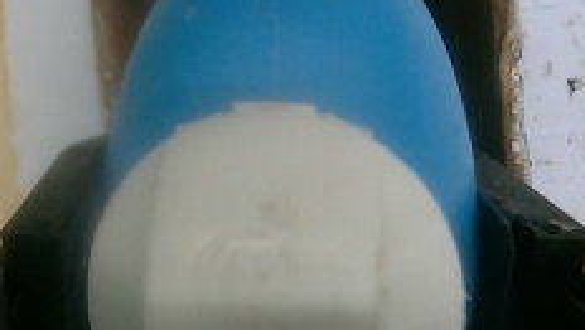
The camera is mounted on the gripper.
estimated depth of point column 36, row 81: 31 cm
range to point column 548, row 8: 29 cm
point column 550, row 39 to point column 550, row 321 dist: 24 cm
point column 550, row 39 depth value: 29 cm
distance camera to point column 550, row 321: 8 cm
